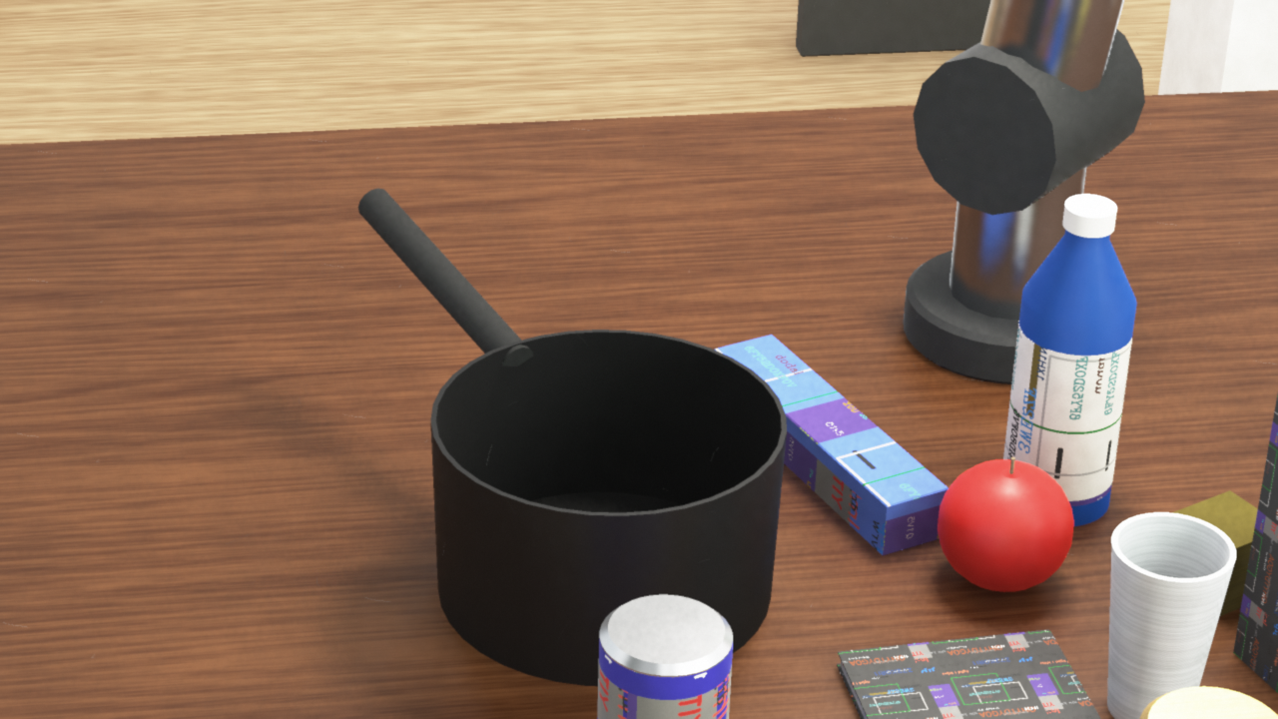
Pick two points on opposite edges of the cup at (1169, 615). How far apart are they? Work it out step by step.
Real size ≈ 5.6 cm
Edge pixels: (1110, 614), (1218, 617)
Size in the image = √((1218 − 1110)² + (617 − 614)²) = 108 px
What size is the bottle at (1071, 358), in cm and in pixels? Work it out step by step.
Real size ≈ 17.7 cm
Edge pixels: (1055, 481), (1093, 194)
Size in the image = √((1093 − 1055)² + (481 − 194)²) = 290 px
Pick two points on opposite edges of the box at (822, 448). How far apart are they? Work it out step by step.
Real size ≈ 5.5 cm
Edge pixels: (798, 476), (857, 409)
Size in the image = √((857 − 798)² + (476 − 409)²) = 89 px
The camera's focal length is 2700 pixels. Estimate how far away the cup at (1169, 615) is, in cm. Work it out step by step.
Distance from the camera = focal length × real size / size in the image = 2700 × 5.6 / 108 = 140.0 cm
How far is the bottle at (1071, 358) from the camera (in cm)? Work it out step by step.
Distance from the camera = focal length × real size / size in the image = 2700 × 17.7 / 290 = 164.8 cm
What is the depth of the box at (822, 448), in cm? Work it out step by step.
Distance from the camera = focal length × real size / size in the image = 2700 × 5.5 / 89 = 166.9 cm
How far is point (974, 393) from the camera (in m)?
1.775
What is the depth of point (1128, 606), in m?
1.431
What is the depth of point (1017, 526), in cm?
153.6
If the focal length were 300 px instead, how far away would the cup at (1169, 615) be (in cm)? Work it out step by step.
Distance from the camera = focal length × real size / size in the image = 300 × 5.6 / 108 = 15.6 cm
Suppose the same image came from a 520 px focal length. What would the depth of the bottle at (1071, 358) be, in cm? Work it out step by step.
Distance from the camera = focal length × real size / size in the image = 520 × 17.7 / 290 = 31.7 cm
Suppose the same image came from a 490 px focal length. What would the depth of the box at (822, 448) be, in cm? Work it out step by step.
Distance from the camera = focal length × real size / size in the image = 490 × 5.5 / 89 = 30.3 cm
